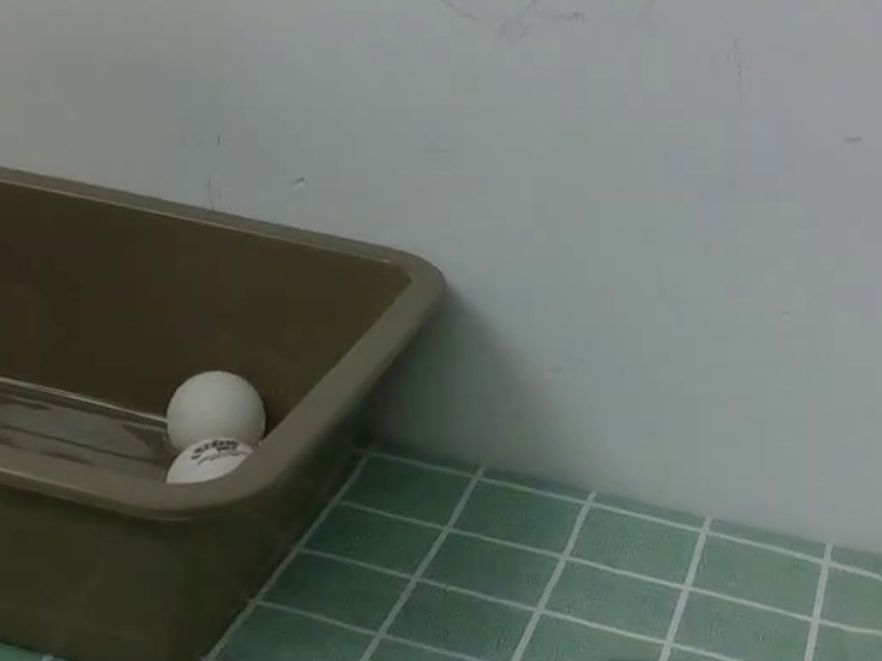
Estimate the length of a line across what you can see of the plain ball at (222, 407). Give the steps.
Actual size ≈ 3.8 cm
Edges: (167, 414), (262, 403)
Apparent size = √((262 - 167)² + (414 - 403)²) = 96 px
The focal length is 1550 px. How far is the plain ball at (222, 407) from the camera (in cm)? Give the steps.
Depth = focal length · actual size / apparent size = 1550 · 3.8 / 96 = 61.4 cm
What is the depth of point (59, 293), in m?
0.683
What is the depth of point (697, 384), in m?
0.621
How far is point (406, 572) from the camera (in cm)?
58.5
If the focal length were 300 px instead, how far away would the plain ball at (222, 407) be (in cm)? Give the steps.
Depth = focal length · actual size / apparent size = 300 · 3.8 / 96 = 11.9 cm
